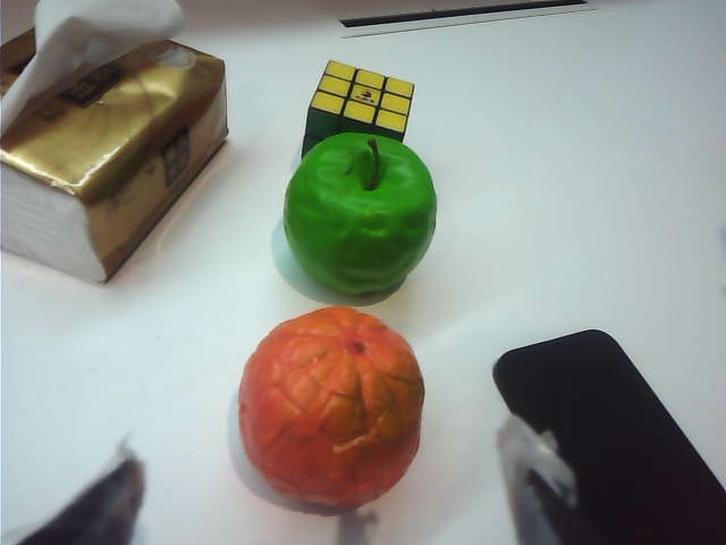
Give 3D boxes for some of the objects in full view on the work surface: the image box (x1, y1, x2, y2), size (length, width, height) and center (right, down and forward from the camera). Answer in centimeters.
1. orange fruit: [239, 307, 424, 508], [6.1, 6.1, 7.0], [-1.4, 5.8, 19.7] cm
2. green apple: [284, 133, 437, 294], [6.8, 6.2, 7.0], [-0.6, -2.1, 26.6] cm

